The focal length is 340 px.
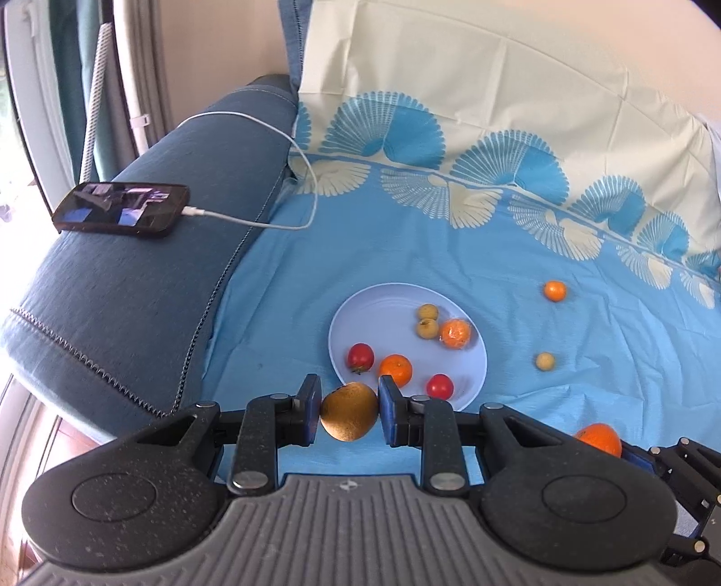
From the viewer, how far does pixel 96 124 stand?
452 mm

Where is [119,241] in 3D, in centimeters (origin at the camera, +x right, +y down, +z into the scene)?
(-21.8, -5.6, 25.6)

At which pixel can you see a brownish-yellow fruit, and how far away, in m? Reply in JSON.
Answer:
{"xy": [349, 410], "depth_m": 0.131}

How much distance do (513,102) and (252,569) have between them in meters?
0.743

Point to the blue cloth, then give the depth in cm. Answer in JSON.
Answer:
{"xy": [496, 280], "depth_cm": 50.0}

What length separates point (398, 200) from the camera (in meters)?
0.603

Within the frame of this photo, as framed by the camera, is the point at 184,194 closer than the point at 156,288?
No

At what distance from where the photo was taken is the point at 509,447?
6.6 centimetres

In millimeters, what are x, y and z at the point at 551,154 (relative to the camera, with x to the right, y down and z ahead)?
(431, -316, 578)

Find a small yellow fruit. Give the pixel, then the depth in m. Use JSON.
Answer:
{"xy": [545, 361], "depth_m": 0.392}

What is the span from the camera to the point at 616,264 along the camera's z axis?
0.560 m

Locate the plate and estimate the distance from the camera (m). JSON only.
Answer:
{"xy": [361, 307], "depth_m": 0.421}

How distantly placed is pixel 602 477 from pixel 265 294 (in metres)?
0.422

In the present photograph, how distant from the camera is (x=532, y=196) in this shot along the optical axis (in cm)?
60.5

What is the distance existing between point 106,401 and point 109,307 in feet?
0.257

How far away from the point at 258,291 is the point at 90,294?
0.771 feet

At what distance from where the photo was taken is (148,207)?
0.908 ft

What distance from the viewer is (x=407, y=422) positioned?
0.100 meters

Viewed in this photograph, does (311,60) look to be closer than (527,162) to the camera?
Yes

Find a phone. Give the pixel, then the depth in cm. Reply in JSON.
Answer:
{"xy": [122, 210], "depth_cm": 26.7}

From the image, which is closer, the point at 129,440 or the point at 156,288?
the point at 129,440

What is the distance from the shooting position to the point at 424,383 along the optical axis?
37.0 centimetres
